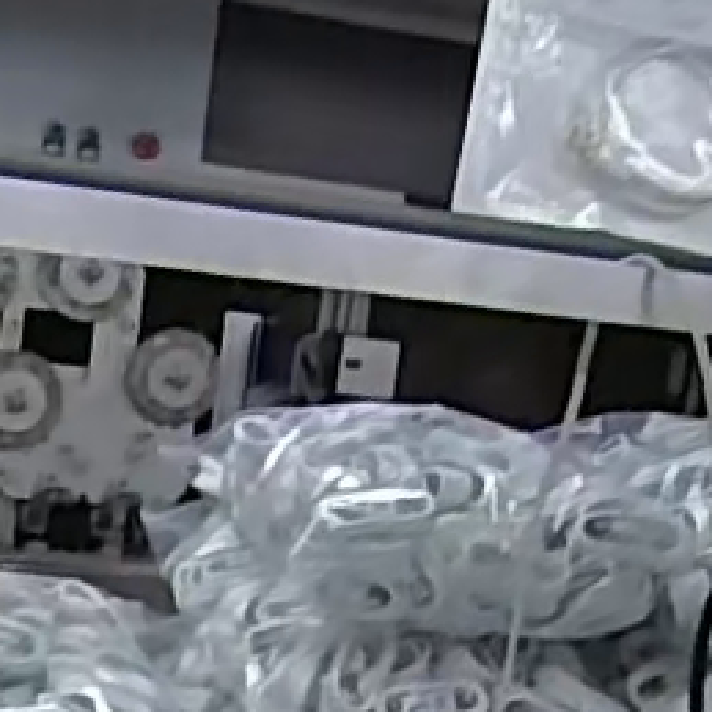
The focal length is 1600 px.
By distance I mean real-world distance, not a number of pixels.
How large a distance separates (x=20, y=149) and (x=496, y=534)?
1.51m

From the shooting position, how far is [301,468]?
932 millimetres

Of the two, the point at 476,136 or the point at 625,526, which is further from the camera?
the point at 625,526

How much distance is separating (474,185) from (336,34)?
158.3 centimetres

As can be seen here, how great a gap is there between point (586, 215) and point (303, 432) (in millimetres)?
392

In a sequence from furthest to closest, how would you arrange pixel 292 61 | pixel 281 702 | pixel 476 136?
1. pixel 292 61
2. pixel 281 702
3. pixel 476 136

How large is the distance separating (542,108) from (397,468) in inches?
12.25

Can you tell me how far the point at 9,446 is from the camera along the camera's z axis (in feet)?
7.76

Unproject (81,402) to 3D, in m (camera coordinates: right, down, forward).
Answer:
(-0.415, 0.071, 2.400)

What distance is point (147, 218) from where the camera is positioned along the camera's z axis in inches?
56.30

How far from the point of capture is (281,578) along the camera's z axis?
0.94 m

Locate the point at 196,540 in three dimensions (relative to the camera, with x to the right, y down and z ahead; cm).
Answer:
(-10.8, 12.5, 107.9)

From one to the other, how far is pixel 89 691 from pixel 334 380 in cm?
163.2

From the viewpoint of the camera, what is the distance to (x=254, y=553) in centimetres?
98.1

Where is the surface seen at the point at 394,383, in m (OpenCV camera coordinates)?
(0.059, 0.042, 2.449)

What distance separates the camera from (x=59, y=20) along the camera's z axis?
221.0cm

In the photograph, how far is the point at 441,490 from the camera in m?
0.90

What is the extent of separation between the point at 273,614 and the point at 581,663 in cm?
19.3

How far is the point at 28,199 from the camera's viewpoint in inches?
52.57

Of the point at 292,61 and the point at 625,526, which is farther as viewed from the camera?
the point at 292,61

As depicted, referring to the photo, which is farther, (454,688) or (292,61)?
(292,61)

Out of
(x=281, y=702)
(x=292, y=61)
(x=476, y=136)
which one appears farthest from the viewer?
(x=292, y=61)

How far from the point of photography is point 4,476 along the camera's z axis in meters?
2.36
